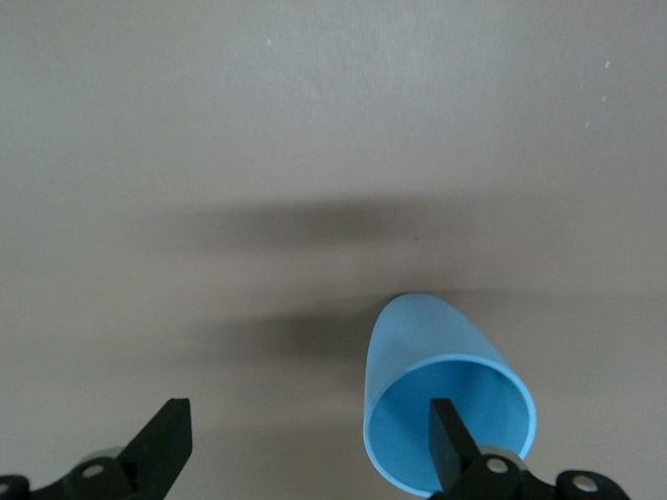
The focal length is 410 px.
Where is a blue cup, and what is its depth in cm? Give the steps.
Location: (427, 353)
Endpoints: (364, 416), (504, 360)
Size in pixels = √((504 - 364)² + (416 - 360)²) = 151 px
True size ≈ 6.8 cm
Depth = focal length × true size / size in pixels = 410 × 6.8 / 151 = 18.5 cm
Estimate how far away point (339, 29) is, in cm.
21.5
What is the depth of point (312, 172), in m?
0.240
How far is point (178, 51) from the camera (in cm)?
22.0
